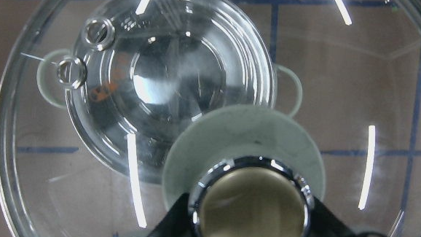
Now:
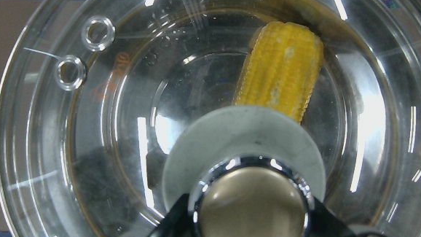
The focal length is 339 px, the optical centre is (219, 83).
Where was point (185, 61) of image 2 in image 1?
[150, 40]
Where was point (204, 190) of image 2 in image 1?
moved
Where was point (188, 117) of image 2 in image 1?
[153, 74]
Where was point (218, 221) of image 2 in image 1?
moved
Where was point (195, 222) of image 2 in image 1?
moved
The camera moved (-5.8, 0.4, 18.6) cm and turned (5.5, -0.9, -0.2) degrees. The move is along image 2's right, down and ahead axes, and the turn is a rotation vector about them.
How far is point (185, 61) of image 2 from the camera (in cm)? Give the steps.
Match in image 1: (150, 40)
Lens distortion: small
Corrected for the turn = (150, 40) rotated by (-5.5, 0.9, 0.2) degrees = (156, 73)
Disparity in x = 156 − 185 = -29 px
Pixels from centre = 156 − 219 = -63 px
Depth = (focal length × move right − pixels from centre × move ahead) ÷ disparity = (339 × (-5.8) − (-63) × 18.6) ÷ (-29) = (-1966.2 − (-1171.8)) ÷ (-29) = -794.4 ÷ (-29) = 27.4 cm
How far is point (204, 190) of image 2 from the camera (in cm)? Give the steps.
Match in image 1: it moved, so can't triangulate
Estimated depth ≈ 13.4 cm
